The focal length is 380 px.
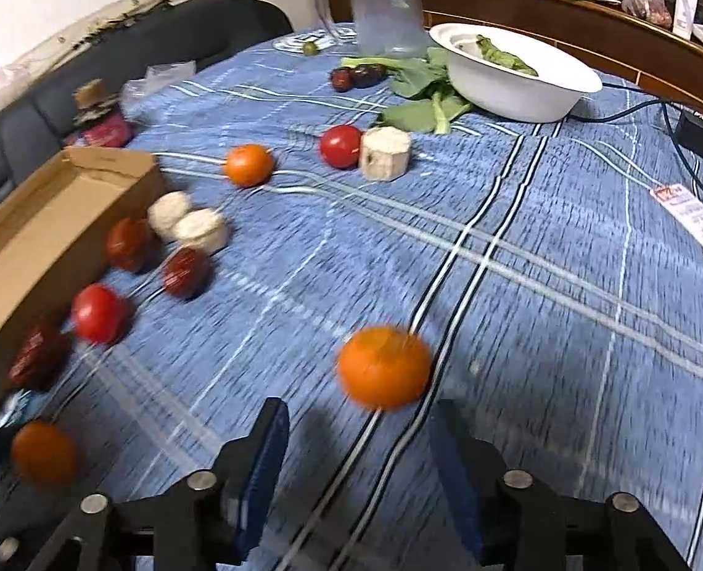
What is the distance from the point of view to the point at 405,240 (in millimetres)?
194

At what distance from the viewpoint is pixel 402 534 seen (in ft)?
0.35

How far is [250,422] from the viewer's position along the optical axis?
0.14 m

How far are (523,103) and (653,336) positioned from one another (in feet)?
0.64

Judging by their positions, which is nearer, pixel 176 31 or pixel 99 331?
pixel 99 331

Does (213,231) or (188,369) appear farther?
(213,231)

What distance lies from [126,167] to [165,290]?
0.15m

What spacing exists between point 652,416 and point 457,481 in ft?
0.35

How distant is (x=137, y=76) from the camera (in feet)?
3.02

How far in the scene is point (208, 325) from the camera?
0.17m

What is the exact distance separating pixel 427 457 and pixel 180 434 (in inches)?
3.94

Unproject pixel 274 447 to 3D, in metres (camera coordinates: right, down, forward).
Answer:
(-0.021, 0.043, 0.094)

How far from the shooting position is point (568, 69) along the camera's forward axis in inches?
10.42

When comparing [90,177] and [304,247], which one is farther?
[90,177]

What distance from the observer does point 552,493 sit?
2.56 inches

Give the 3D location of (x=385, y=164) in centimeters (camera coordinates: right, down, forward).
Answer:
(2.1, -7.4, 22.3)

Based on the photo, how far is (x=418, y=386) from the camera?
0.423ft

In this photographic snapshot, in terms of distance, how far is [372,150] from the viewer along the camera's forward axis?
22.1 cm

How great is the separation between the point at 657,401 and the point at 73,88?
53.92 inches

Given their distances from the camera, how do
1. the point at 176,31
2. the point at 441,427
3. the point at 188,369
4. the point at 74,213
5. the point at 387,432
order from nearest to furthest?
1. the point at 441,427
2. the point at 387,432
3. the point at 188,369
4. the point at 74,213
5. the point at 176,31

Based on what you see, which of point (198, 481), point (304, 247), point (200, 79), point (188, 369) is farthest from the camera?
point (200, 79)

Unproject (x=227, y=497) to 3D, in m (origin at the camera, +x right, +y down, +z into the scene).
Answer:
(-0.026, 0.044, 0.068)

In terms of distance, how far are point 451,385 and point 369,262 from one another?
74mm
